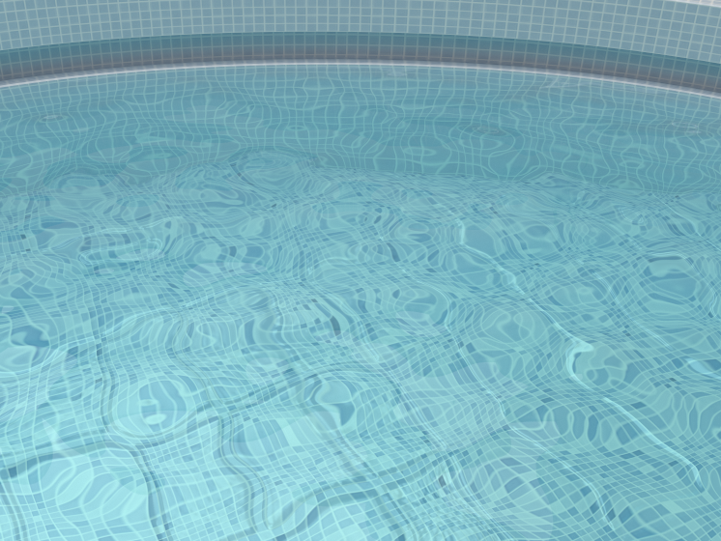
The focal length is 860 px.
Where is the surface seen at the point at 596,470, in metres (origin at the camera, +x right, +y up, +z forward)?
(0.42, -0.36, 1.54)

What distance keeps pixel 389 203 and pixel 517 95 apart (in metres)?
1.00

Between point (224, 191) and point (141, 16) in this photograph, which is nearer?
point (224, 191)

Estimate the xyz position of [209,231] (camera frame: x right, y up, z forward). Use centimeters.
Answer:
(-39, 10, 221)

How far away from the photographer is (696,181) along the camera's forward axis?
100 inches

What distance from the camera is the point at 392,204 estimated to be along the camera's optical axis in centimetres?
236

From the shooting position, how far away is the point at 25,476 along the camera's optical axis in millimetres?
1489

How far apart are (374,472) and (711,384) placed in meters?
0.74

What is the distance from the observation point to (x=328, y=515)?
4.70 ft

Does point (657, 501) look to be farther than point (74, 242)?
No

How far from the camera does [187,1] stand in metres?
3.10

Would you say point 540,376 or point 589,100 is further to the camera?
point 589,100

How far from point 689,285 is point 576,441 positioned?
2.20ft

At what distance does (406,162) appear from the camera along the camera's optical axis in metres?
2.59

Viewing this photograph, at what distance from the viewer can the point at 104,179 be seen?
7.99 ft

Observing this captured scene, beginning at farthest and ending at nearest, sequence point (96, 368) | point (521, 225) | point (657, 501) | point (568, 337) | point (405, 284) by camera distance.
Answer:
point (521, 225) → point (405, 284) → point (568, 337) → point (96, 368) → point (657, 501)

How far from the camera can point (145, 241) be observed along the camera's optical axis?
2.16 metres

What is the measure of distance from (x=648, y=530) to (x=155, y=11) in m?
2.47

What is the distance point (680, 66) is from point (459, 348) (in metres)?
1.99

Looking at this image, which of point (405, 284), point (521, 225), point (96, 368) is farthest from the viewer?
point (521, 225)

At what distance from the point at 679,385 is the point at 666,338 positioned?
16 cm

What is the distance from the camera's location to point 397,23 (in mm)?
3247

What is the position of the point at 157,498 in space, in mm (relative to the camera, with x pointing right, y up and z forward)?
(-340, -382, 1455)
